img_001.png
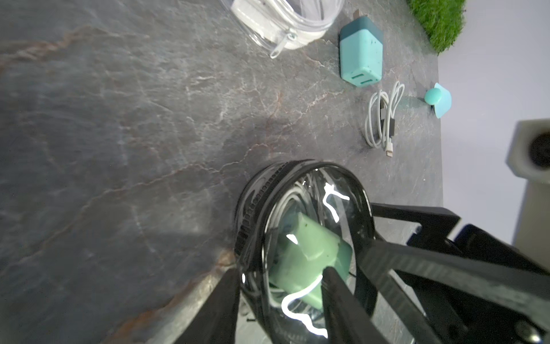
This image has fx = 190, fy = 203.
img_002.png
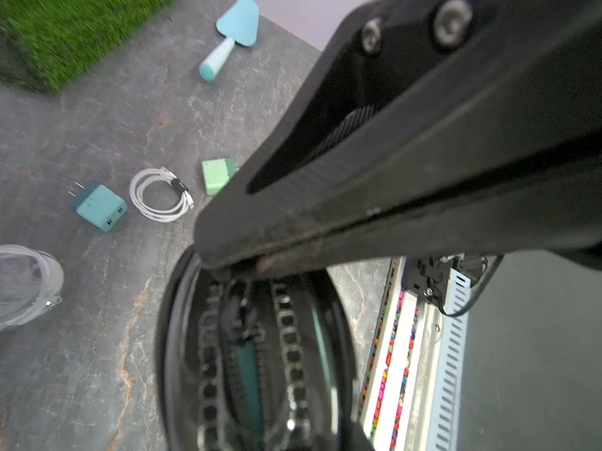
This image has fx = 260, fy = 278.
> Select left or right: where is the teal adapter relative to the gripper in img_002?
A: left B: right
A
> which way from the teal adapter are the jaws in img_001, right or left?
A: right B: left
B
